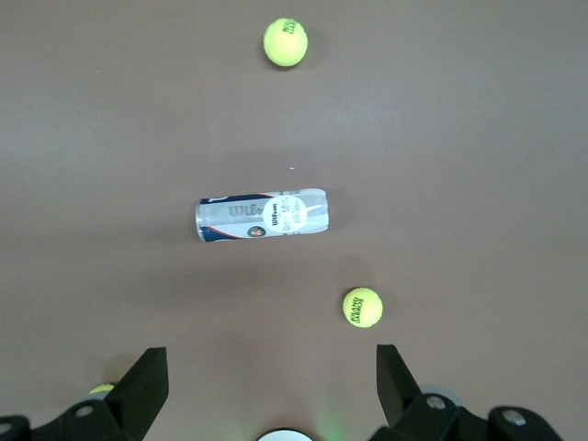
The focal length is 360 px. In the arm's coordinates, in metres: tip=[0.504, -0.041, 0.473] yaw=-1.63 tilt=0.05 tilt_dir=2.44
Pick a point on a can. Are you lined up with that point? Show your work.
Can: pixel (295, 211)
Where the gripper would land: (295, 218)
Offset right in the picture: about 0.000 m
Offset up in the picture: about 0.010 m
Picture right, in the arm's axes = (cos(yaw), sin(yaw)) = (cos(-1.63), sin(-1.63)) = (-0.059, -0.998)
Picture up, in the arm's axes = (-sin(yaw), cos(yaw)) = (0.998, -0.059)
Move = offset right * picture right + offset up * picture up = 0.000 * (-0.059, -0.998) + 0.010 * (0.998, -0.059) = (0.010, -0.001) m
New position = tip + move = (0.504, -0.041) + (0.010, -0.001) = (0.514, -0.042) m
Distance to move = sqrt(0.010^2 + (-0.001)^2) = 0.010 m
Lined up (within 0.02 m)? 0.010 < 0.02, so yes
